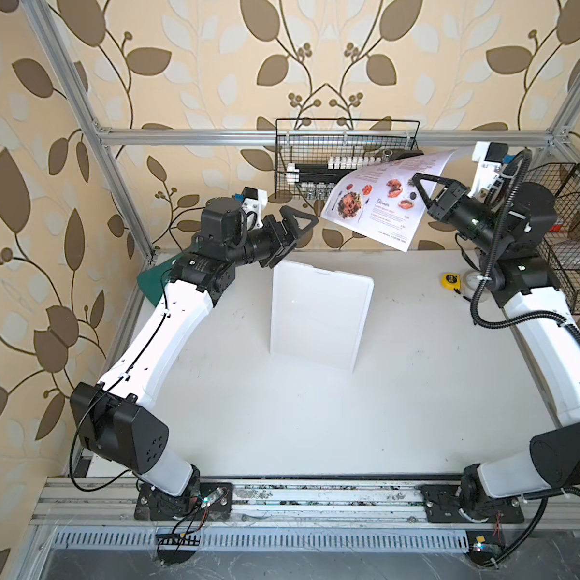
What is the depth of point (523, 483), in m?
0.549
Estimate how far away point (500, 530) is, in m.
0.727
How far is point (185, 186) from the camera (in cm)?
106.7
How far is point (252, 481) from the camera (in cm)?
78.8
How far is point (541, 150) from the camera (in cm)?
94.5
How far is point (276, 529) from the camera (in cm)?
72.5
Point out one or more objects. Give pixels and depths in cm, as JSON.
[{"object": "clear plastic container", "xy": [570, 256], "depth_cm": 73.9}]
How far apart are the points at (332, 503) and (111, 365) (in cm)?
70.0
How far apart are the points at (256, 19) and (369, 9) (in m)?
0.239
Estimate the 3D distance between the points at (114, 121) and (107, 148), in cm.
7.9
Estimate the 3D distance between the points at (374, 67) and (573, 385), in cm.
75.5
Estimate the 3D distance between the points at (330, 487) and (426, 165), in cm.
69.7
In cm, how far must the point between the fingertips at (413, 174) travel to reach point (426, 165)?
2.7
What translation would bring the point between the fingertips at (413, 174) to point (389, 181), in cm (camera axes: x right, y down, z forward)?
-3.6, 0.4, 3.5
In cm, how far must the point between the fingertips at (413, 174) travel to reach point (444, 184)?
6.4
